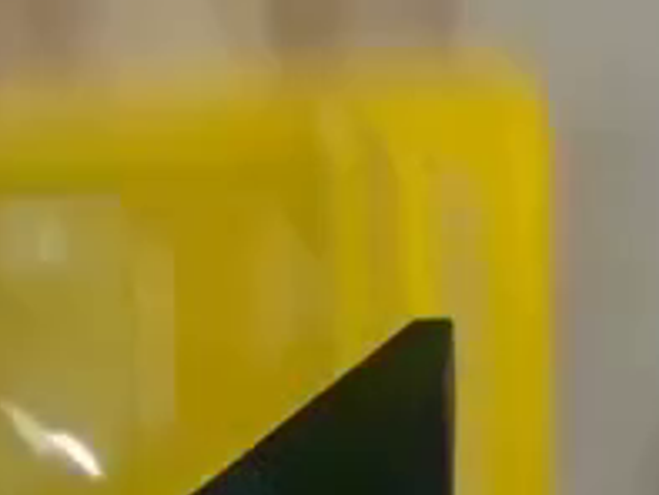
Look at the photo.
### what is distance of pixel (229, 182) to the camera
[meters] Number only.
0.196

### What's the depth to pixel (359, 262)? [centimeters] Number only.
20.8

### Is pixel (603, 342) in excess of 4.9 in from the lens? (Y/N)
Y

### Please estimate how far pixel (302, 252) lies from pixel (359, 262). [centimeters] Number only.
1.1

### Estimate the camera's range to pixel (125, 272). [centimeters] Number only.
19.8

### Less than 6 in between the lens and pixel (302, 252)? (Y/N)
N

